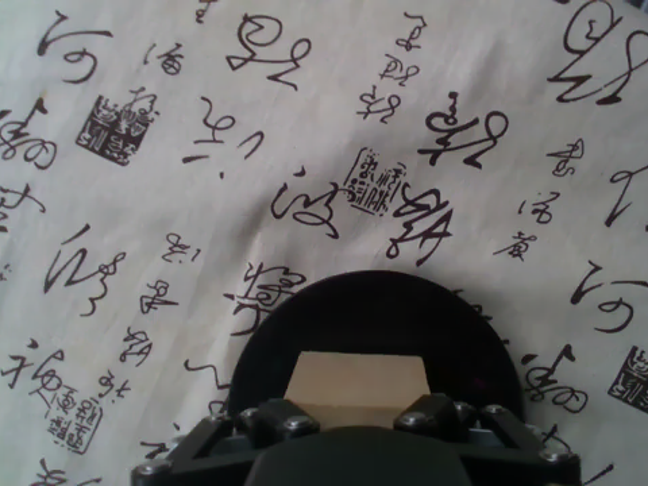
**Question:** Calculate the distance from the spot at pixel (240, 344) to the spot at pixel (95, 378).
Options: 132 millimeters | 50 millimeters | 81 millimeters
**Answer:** 81 millimeters

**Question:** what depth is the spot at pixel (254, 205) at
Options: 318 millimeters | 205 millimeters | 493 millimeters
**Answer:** 318 millimeters

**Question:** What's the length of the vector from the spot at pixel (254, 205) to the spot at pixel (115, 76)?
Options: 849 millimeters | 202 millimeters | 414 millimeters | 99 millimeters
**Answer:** 99 millimeters

